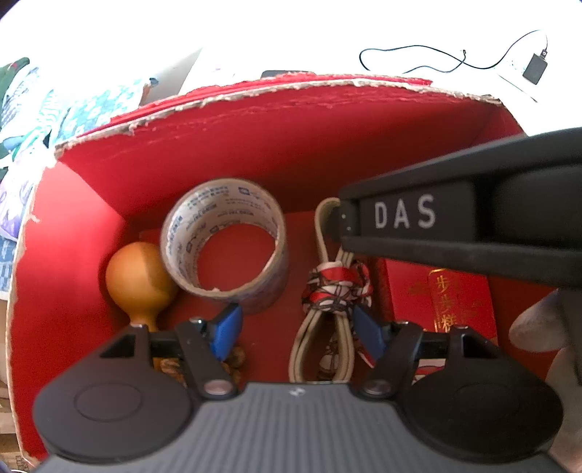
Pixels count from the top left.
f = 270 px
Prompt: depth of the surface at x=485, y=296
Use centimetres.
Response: 15.2

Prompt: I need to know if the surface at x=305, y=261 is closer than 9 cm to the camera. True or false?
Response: false

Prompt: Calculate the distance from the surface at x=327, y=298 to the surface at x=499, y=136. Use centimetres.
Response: 15.0

